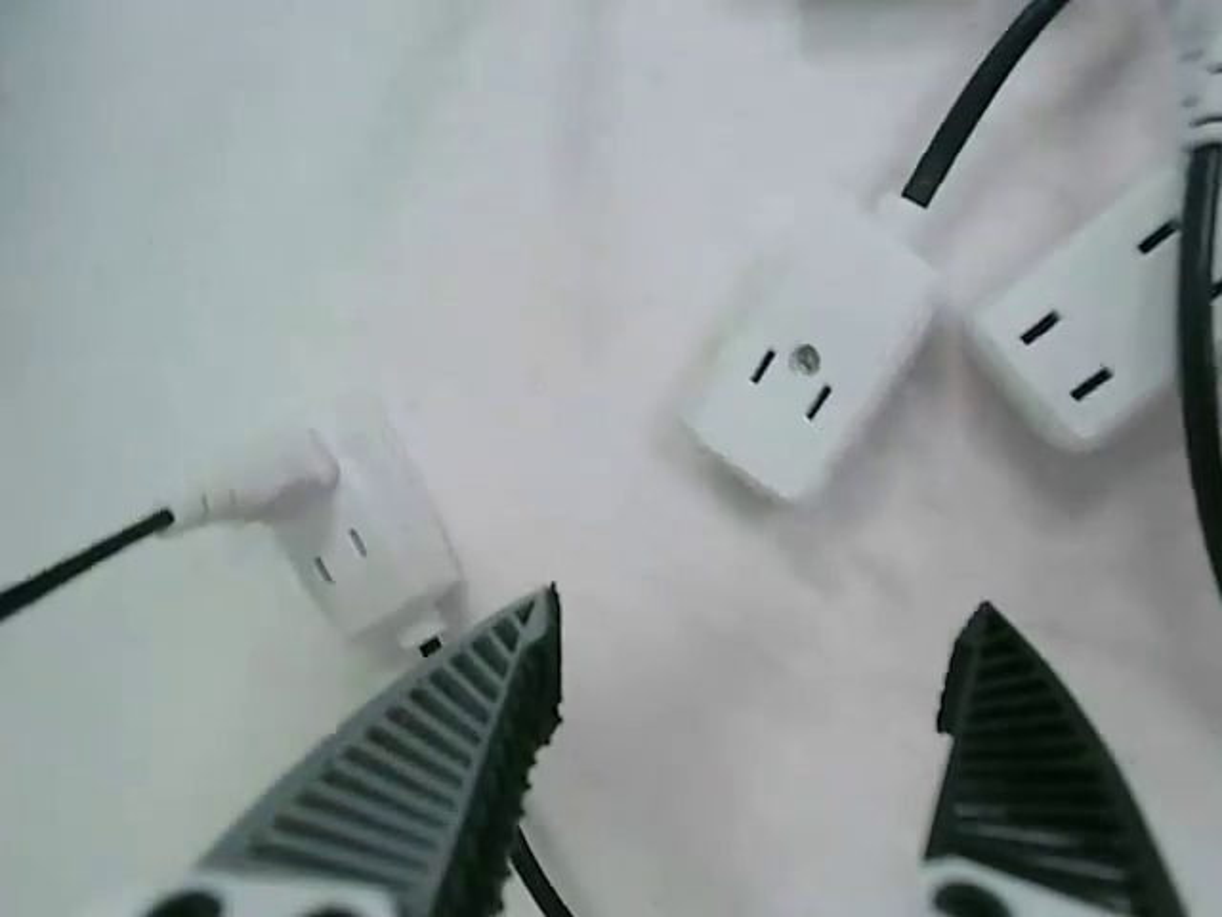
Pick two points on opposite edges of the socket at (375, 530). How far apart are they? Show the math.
True size ≈ 3.4 cm
Endpoints: (298, 573), (430, 500)
Size in pixels = √((430 - 298)² + (573 - 500)²) = 151 px
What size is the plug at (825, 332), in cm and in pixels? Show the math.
True size ≈ 5.1 cm
Endpoints: (731, 467), (893, 236)
Size in pixels = √((893 - 731)² + (467 - 236)²) = 282 px
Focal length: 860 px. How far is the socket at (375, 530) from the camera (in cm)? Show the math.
Depth = focal length × true size / size in pixels = 860 × 3.4 / 151 = 19.4 cm
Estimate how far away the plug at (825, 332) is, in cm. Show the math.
Depth = focal length × true size / size in pixels = 860 × 5.1 / 282 = 15.6 cm
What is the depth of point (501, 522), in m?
0.205
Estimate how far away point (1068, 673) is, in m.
0.167
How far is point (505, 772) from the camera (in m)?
0.096
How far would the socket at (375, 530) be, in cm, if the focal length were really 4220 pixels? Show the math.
Depth = focal length × true size / size in pixels = 4220 × 3.4 / 151 = 95.0 cm
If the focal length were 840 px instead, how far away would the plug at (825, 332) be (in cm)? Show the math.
Depth = focal length × true size / size in pixels = 840 × 5.1 / 282 = 15.2 cm
